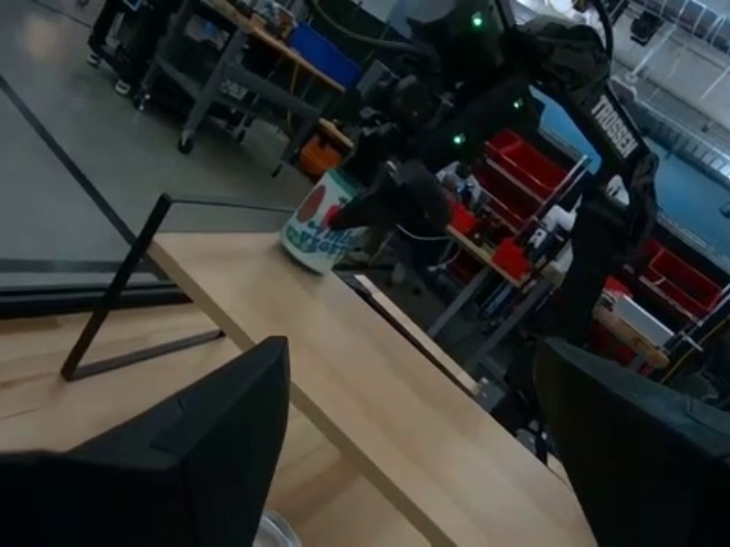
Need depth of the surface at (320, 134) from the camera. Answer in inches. around 154.5 inches
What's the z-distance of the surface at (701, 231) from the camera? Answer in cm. around 379.0 centimeters
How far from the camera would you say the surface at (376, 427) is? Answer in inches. around 13.1 inches
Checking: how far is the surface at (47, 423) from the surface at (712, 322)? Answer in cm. around 398.5 centimeters
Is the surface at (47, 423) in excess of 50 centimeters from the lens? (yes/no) no
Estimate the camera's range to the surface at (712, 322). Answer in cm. around 333.1 centimeters
